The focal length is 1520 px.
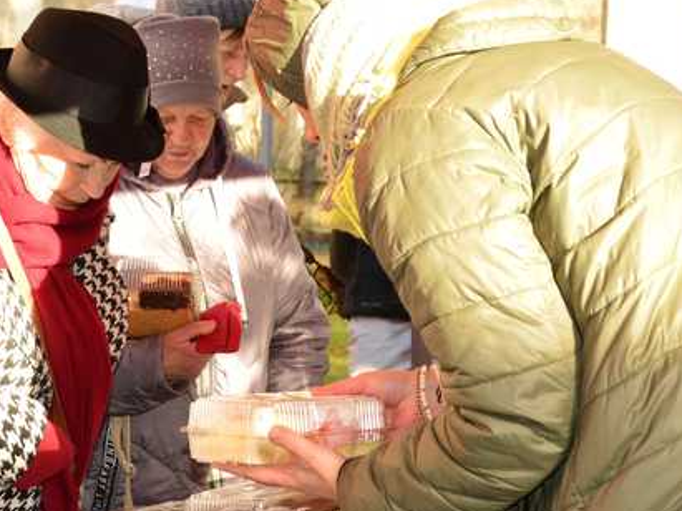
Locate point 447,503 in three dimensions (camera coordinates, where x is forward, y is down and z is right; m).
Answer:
(1.84, 0.30, 0.13)

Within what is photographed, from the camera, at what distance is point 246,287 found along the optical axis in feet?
11.3

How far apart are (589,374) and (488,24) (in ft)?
1.45

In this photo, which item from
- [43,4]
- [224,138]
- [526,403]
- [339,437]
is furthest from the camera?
[43,4]

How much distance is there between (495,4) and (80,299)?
88cm

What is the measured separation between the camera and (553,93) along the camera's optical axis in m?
1.79

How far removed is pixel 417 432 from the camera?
1.91 m

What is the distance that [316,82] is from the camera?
77.1 inches

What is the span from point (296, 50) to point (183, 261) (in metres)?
1.27

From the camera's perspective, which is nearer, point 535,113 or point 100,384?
point 535,113

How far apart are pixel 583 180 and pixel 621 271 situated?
114 mm

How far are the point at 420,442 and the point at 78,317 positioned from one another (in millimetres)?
725

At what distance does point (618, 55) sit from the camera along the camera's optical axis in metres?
1.91

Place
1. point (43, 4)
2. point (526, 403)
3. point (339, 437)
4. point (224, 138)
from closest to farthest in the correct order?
point (526, 403) < point (339, 437) < point (224, 138) < point (43, 4)

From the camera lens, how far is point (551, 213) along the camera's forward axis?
5.79 feet

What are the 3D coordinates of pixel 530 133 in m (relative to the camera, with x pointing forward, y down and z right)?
(1.78, -0.14, 0.22)

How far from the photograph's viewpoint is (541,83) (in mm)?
1794

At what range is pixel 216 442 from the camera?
2179mm

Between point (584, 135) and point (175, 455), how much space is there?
5.80 ft

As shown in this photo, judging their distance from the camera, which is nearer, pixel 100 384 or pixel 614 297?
pixel 614 297

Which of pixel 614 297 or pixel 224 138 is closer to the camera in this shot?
pixel 614 297

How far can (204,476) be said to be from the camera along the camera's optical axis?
11.0 ft

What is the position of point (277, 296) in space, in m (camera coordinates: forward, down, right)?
(3.54, 0.09, -0.15)
